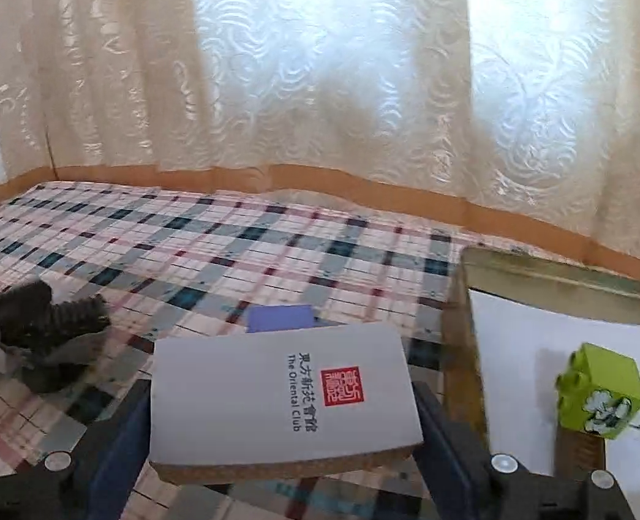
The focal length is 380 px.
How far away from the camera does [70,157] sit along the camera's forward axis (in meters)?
0.467

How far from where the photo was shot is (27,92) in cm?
40.8

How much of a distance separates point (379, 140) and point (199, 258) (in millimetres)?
206

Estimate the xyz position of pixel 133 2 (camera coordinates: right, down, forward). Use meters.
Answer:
(-0.200, -0.302, 0.317)

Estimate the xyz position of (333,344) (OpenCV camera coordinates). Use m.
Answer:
(0.004, 0.024, 0.107)

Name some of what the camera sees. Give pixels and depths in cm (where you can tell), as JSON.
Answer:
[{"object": "gold-rimmed tin", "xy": [580, 280], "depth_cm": 23.3}, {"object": "brush", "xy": [71, 320], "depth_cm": 17.3}, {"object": "purple block", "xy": [280, 318], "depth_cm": 21.7}, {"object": "green brick", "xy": [599, 395]}]

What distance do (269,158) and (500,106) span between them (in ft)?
0.822

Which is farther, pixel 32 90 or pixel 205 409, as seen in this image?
pixel 32 90

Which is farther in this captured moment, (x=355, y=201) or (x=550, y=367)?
(x=355, y=201)

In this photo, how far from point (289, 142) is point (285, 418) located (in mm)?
355

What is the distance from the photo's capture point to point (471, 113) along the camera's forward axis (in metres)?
0.314

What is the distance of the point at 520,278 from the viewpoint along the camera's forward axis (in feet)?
0.793

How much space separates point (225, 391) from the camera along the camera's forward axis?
9.6 cm

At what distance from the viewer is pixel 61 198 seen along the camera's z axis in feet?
1.422

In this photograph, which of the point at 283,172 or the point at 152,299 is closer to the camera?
the point at 152,299

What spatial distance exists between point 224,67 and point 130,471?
0.372 meters

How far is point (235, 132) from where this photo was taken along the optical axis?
387 mm

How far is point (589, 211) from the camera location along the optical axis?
0.314 meters
